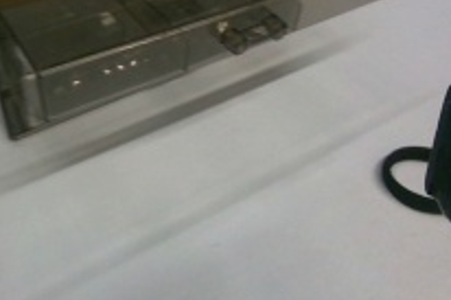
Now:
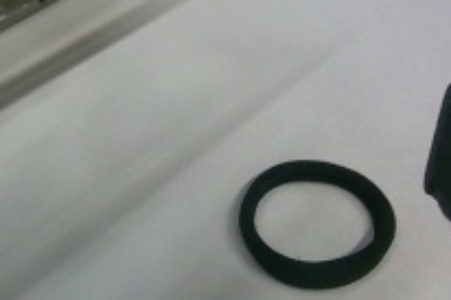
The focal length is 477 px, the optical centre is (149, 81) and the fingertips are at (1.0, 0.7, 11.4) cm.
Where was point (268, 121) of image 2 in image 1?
[393, 127]
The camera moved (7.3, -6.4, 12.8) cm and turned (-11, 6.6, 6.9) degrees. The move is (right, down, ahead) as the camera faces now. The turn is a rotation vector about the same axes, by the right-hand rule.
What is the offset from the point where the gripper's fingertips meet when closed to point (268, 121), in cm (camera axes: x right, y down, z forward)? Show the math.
Same point in image 1: (393, 127)
Lens distortion: small
With the camera's turn undone = (393, 127) rotated by (11, -6.6, -6.9) degrees = (327, 10)
Shift in y = 10 − 121 = -111 px
Pixels from centre = 10 − 81 = -71 px
Depth = (focal length × move down − pixels from centre × move ahead) / shift = (477 × (-6.4) − (-71) × 12.8) / (-111) = (-3052.8 − (-908.8)) / (-111) = -2144 / (-111) = 19.3 cm
Right of the camera = (x − centre x) × depth / focal length = (268 − 149) × 19.3 / 477 = 4.8 cm
Down from the camera = (y − centre y) × depth / focal length = (121 − 81) × 19.3 / 477 = 1.6 cm
From the fingertips = (right, down, depth) − fingertips = (4.8, 1.6, 19.3) − (1.0, 0.7, 11.4) = (3.8, 0.9, 7.9) cm
Between the fingers? no
